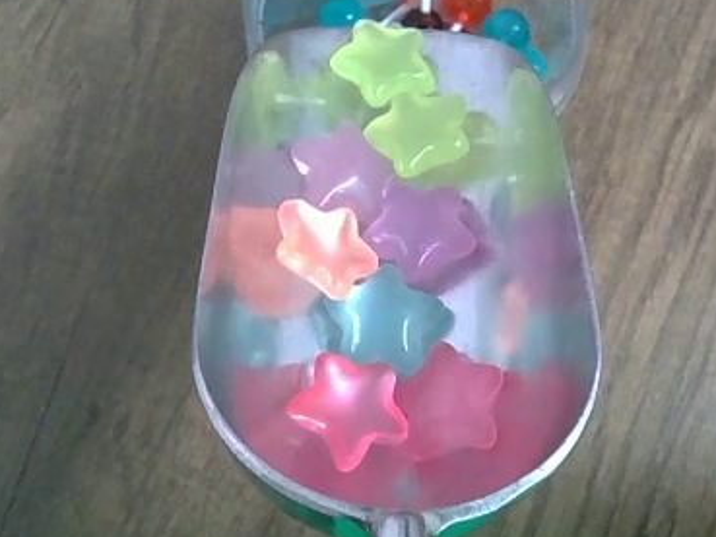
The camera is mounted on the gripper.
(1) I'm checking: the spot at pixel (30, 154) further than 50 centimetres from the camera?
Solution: No
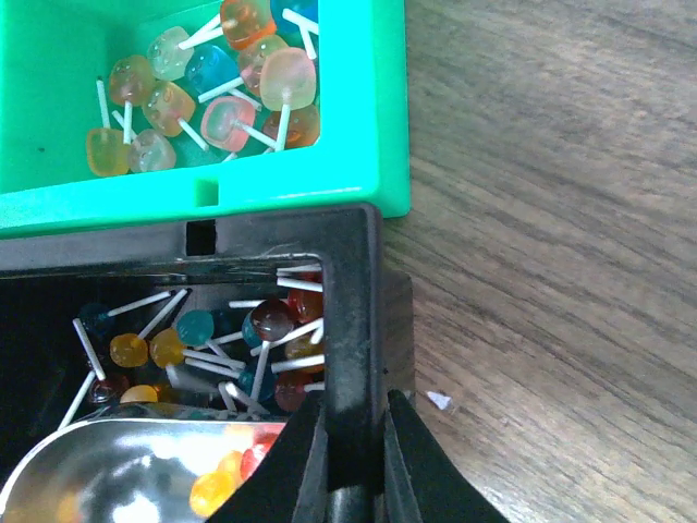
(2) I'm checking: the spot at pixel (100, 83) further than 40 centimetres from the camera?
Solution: No
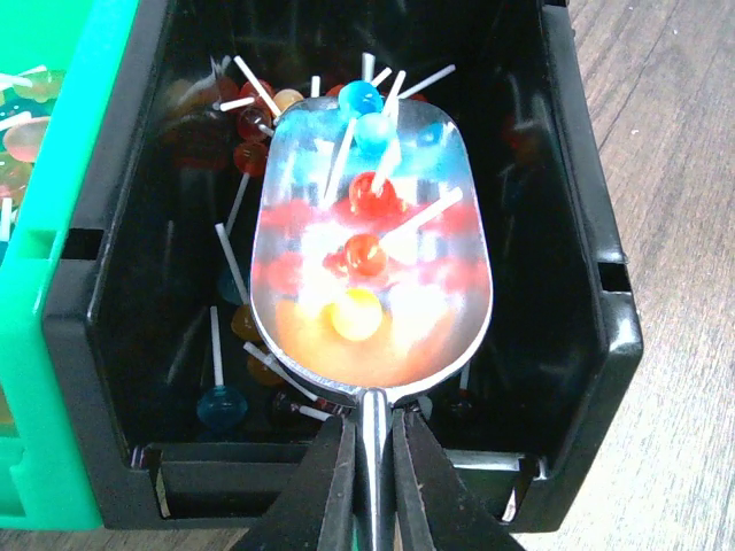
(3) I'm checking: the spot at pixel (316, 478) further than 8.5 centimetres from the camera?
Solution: No
